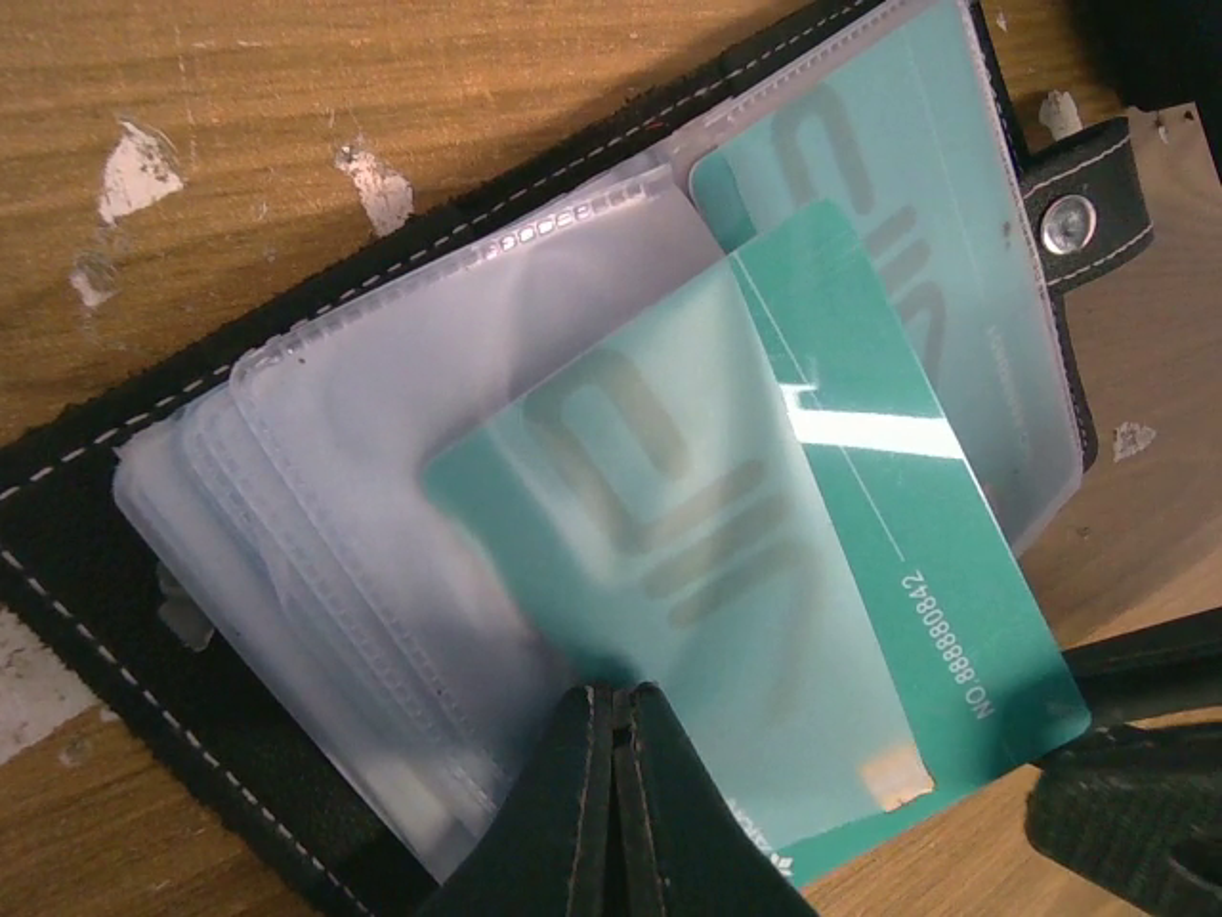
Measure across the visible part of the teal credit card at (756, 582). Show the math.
Physical size ≈ 5.3 cm
Edge pixels: (598, 679), (962, 458)
Size in pixels = sqrt((962 - 598)^2 + (679 - 458)^2) = 426 px
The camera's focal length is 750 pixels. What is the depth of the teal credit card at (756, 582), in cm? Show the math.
Distance from the camera = focal length * physical size / size in pixels = 750 * 5.3 / 426 = 9.3 cm
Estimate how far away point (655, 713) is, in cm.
8.2
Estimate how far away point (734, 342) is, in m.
0.084
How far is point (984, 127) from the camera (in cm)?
11.2
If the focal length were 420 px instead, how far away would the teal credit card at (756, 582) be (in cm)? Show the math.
Distance from the camera = focal length * physical size / size in pixels = 420 * 5.3 / 426 = 5.2 cm
